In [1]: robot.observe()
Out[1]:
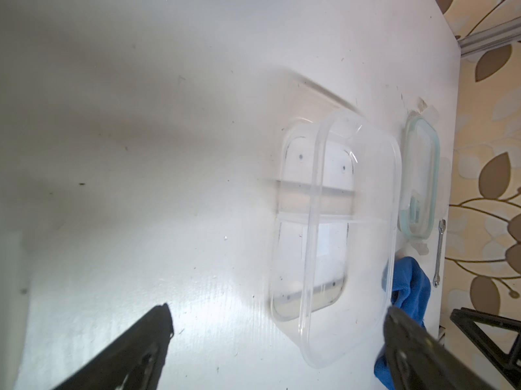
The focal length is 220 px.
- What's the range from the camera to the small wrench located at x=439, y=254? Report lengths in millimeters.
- about 491 mm
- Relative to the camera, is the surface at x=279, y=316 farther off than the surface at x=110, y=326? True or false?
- true
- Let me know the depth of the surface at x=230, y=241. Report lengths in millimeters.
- about 179 mm
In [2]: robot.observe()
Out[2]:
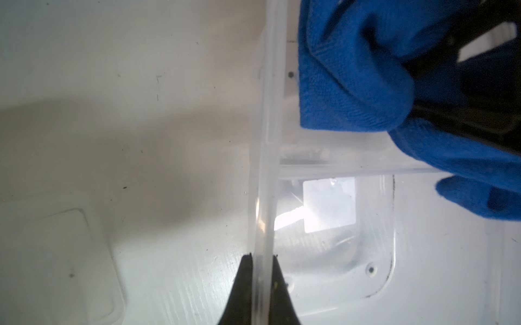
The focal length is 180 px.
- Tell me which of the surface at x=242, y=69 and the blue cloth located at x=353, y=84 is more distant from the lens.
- the surface at x=242, y=69
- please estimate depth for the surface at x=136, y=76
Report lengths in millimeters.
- about 142 mm
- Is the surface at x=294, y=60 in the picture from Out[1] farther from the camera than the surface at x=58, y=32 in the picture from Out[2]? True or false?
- true
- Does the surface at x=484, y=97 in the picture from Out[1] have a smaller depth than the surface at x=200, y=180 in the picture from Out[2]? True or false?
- false
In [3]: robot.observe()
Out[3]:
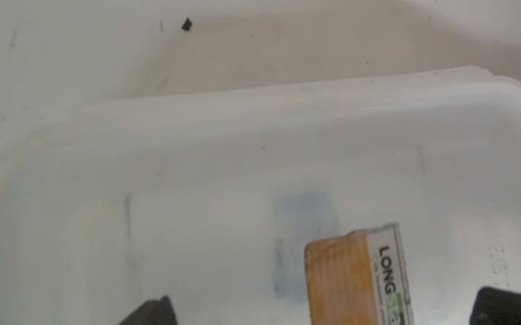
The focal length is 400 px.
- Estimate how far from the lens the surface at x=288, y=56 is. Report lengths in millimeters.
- about 197 mm
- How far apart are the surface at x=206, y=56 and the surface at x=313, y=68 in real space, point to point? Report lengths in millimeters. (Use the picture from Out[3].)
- about 50 mm
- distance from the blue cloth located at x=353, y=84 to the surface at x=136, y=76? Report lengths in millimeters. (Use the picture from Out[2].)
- about 154 mm
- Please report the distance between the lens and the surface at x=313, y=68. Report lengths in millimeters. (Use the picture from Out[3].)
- about 198 mm
